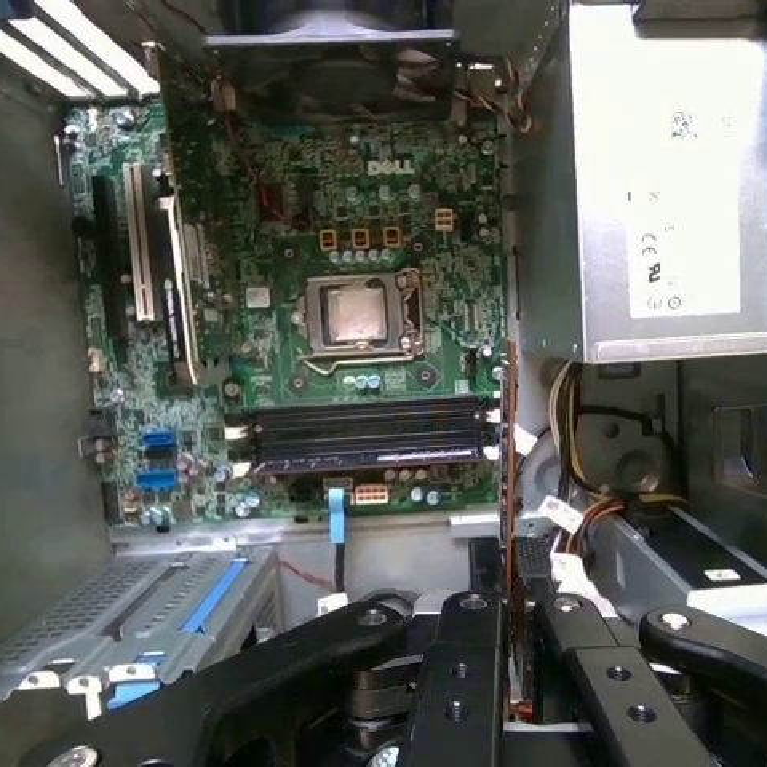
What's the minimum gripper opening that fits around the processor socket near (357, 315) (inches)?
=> I'd estimate 1.9 inches.
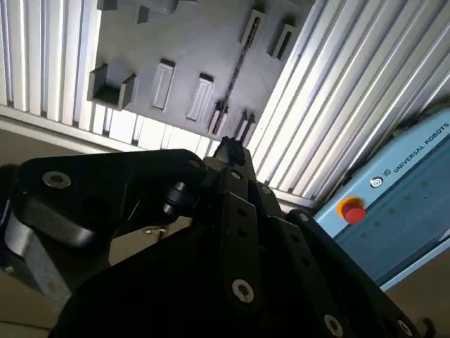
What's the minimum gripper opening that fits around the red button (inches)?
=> I'd estimate 1.2 inches.
